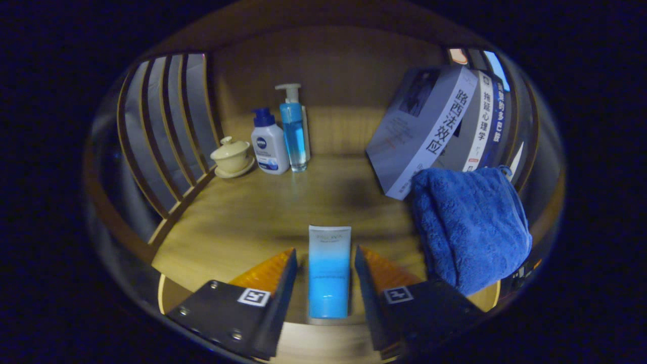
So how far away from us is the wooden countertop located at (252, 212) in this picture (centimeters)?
21.7 centimeters
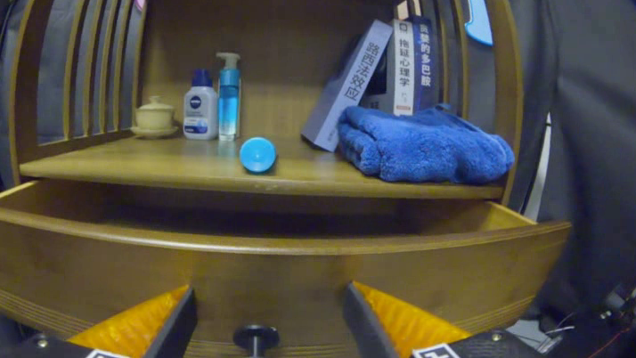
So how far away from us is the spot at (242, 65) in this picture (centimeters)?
52.9 centimeters
